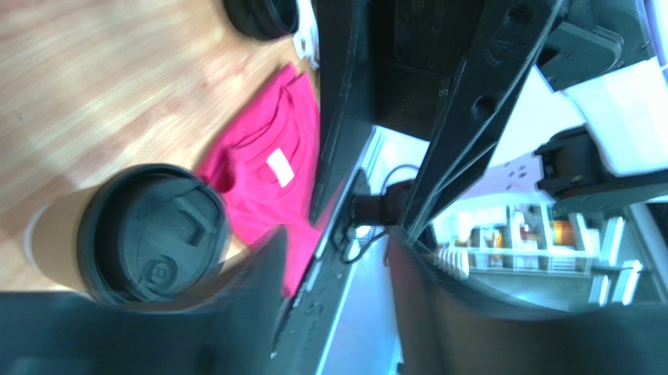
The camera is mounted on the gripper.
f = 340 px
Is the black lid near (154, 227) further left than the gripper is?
yes

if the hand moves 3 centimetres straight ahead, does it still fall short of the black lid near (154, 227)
no

